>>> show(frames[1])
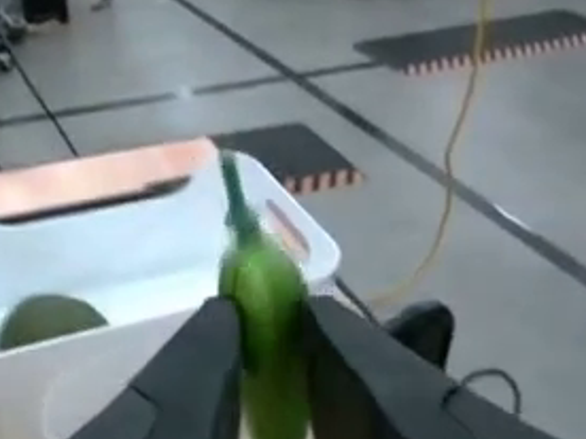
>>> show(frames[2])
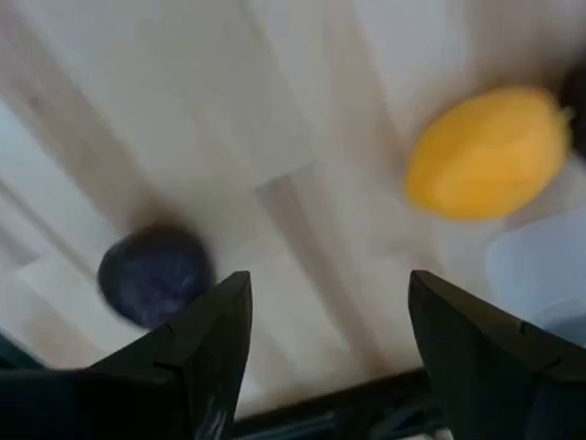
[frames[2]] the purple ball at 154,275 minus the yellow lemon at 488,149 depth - 4 centimetres
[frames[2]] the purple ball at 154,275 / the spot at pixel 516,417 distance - 18 centimetres
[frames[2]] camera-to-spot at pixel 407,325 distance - 30 centimetres
